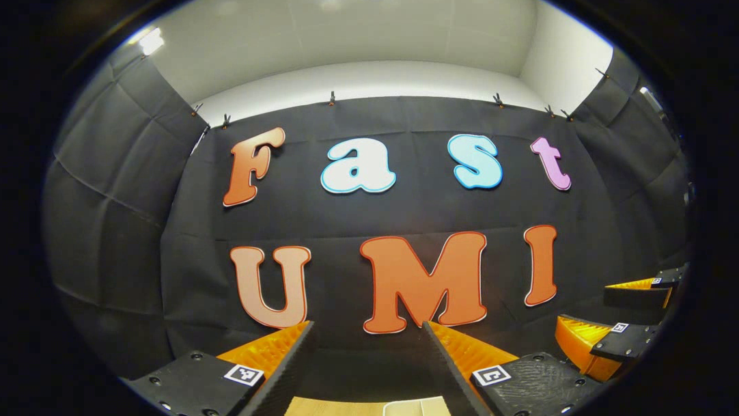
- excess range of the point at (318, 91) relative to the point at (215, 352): 75.2cm
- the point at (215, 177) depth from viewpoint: 81.6cm
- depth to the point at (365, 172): 73.2cm
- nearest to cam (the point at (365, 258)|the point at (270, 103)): The point at (365, 258)
